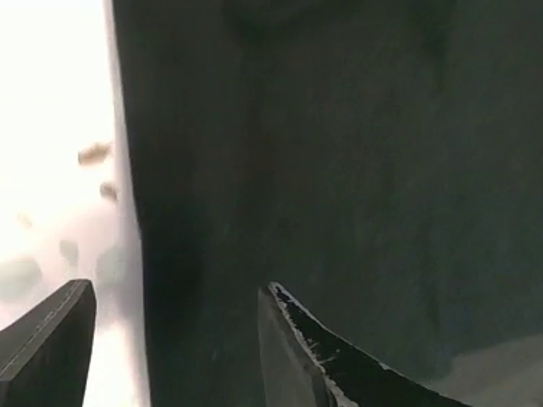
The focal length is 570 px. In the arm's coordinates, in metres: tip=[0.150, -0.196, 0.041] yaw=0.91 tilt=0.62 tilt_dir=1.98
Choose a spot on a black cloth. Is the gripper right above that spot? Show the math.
Black cloth: at (390, 48)
Going straight down, the gripper lands at: (146, 248)
Gap right in the picture: about 0.084 m
Gap up in the picture: about 0.060 m
Picture right, in the arm's axes = (cos(yaw), sin(yaw)) = (cos(0.91), sin(0.91)) = (0.614, 0.790)
Picture up, in the arm's axes = (-sin(yaw), cos(yaw)) = (-0.790, 0.614)
Move = gap right * picture right + gap up * picture up = 0.084 * (0.614, 0.790) + 0.060 * (-0.790, 0.614) = (0.004, 0.103) m
Goal = tip + move = (0.150, -0.196) + (0.004, 0.103) = (0.154, -0.093) m
Distance to move = sqrt(0.004^2 + 0.103^2) = 0.103 m
Lined up (within 0.02 m)? 0.103 >= 0.02, so no
